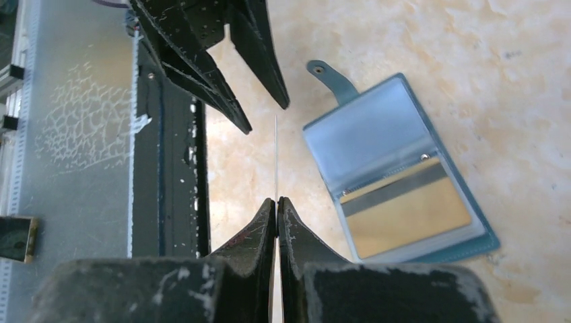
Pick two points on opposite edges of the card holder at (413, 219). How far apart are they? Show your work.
Actual span ≈ 10.0 cm
Edge pixels: (331, 196), (437, 135)
Span in the image = √((437 − 331)² + (196 − 135)²) = 122 px
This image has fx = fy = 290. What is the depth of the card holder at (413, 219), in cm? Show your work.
Distance = focal length × actual span ÷ span in the image = 290 × 10.0 ÷ 122 = 23.8 cm
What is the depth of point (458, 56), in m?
0.24
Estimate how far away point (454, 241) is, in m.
0.21
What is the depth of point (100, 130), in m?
0.47
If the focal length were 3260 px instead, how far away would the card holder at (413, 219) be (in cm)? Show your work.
Distance = focal length × actual span ÷ span in the image = 3260 × 10.0 ÷ 122 = 267.2 cm
